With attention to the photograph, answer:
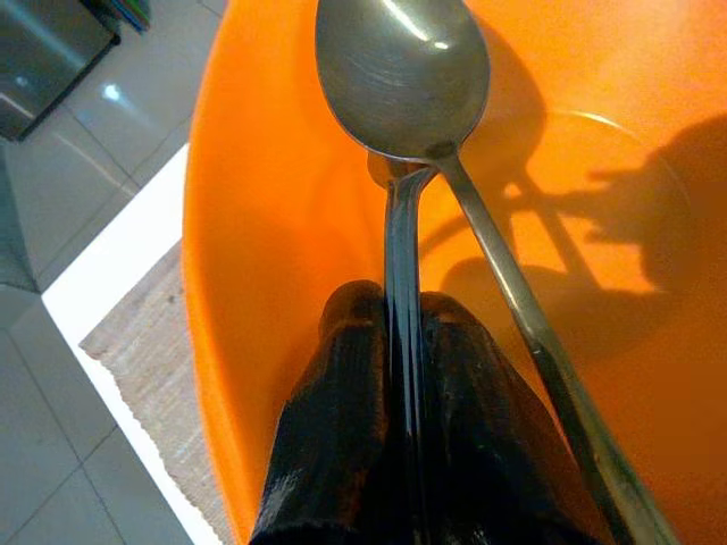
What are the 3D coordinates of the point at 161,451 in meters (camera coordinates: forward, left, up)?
(0.173, 0.076, -0.069)

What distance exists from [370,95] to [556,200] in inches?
3.03

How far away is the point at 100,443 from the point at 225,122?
105.7 centimetres

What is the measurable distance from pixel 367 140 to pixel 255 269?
0.04 metres

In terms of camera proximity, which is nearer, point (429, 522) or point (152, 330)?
point (429, 522)

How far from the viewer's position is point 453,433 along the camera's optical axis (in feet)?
0.20

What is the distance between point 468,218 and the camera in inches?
3.98

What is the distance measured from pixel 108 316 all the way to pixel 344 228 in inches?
4.92

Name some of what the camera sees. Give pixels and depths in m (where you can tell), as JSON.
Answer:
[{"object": "orange bowl", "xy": [261, 227]}, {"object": "fork", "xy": [400, 285], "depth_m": 0.085}, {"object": "spoon", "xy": [402, 75], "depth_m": 0.117}]

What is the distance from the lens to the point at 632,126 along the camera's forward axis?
0.15 m

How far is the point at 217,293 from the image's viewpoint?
101 mm

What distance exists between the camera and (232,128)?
0.11 m

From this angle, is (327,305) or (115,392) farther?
(115,392)

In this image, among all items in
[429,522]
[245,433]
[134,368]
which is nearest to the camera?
[429,522]

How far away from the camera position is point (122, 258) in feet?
0.69

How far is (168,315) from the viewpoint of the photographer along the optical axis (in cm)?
19.2

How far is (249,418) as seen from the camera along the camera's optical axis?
90mm

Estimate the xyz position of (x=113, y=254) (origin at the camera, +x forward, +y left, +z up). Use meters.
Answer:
(0.213, 0.116, 0.005)
